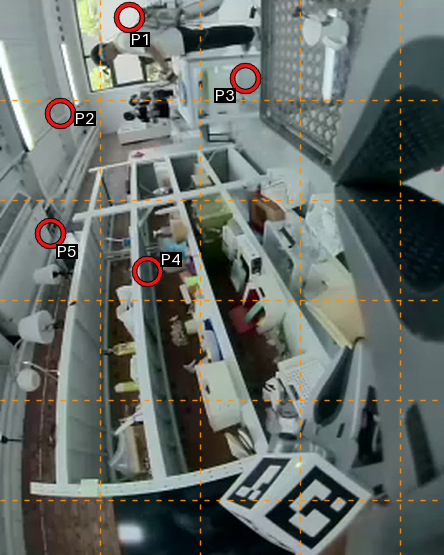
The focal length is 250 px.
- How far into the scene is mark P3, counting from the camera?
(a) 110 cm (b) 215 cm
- (b)
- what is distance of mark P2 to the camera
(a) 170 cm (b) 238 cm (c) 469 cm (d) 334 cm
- (d)
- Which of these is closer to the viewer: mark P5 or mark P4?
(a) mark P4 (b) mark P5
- (a)
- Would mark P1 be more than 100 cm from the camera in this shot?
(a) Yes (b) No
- (a)
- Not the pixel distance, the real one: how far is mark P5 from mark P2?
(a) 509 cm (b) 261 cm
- (b)
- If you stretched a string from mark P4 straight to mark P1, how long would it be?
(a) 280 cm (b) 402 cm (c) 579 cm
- (c)
